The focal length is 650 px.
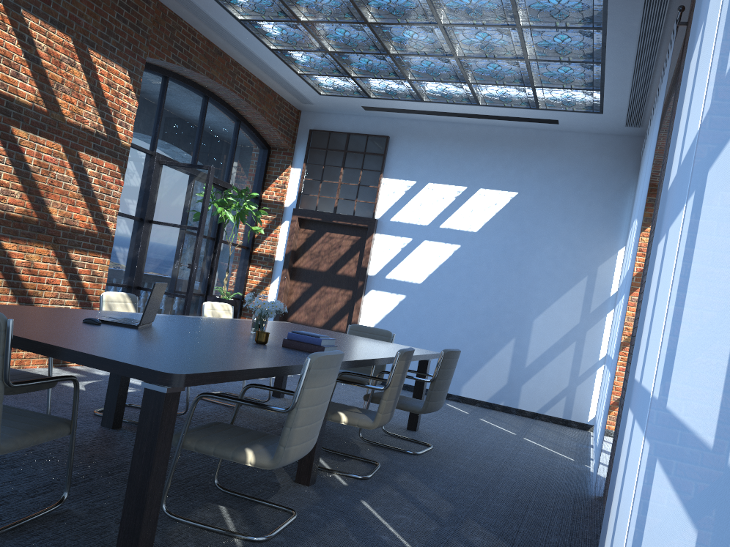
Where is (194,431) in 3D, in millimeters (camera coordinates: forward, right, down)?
(3233, -856, 795)

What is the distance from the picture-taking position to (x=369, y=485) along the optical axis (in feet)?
13.9

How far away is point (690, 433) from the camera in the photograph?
1223 mm

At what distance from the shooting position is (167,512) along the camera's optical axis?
10.1ft

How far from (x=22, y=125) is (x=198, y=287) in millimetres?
3999

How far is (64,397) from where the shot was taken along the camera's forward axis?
17.1 feet

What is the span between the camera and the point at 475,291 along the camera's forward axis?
30.5 ft

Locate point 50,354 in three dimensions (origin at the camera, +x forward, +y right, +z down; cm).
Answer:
(256, -124, 32)

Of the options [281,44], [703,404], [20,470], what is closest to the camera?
[703,404]

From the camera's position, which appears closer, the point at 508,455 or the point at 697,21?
the point at 697,21

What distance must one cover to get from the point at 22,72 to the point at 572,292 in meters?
6.89

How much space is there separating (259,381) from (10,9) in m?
4.57

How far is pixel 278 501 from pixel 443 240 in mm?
6381

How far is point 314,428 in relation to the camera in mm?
3235

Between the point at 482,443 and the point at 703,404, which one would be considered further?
the point at 482,443

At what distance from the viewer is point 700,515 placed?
998mm

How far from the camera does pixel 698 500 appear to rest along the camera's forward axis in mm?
1035

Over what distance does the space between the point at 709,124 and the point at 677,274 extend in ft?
1.41

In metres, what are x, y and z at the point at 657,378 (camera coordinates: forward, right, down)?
(1.94, 0.88, 0.32)

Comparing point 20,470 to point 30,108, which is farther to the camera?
point 30,108

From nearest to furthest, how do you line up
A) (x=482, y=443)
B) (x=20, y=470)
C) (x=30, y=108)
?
(x=20, y=470), (x=30, y=108), (x=482, y=443)

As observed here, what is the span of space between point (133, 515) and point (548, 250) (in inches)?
295

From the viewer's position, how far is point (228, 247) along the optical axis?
9947 mm
